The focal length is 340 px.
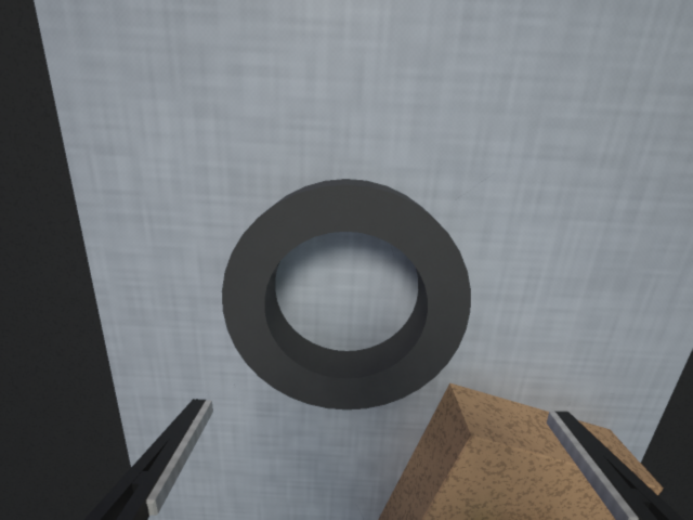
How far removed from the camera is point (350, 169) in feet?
0.526

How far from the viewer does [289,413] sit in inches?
8.21

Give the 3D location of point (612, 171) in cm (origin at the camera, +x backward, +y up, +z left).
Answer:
(-15.9, 4.1, -12.4)

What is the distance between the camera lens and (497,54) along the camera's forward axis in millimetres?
144

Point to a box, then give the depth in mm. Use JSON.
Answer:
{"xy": [498, 466], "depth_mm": 168}

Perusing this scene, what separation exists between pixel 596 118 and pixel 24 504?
421mm

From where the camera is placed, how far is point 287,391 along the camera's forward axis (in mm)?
174

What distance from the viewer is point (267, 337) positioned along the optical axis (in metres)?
0.163

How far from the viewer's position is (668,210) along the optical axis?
0.165 m

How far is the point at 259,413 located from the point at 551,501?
0.166 meters

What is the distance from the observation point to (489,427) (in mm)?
173

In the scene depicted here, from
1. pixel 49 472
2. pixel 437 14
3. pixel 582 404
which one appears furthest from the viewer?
pixel 49 472

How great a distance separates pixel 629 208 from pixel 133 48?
238 millimetres

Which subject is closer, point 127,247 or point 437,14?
point 437,14

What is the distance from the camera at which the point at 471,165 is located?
0.159m

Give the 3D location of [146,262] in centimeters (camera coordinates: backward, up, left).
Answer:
(-17.7, -0.1, 10.4)

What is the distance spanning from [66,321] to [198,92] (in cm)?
14.7

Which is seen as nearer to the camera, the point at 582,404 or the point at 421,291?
the point at 421,291
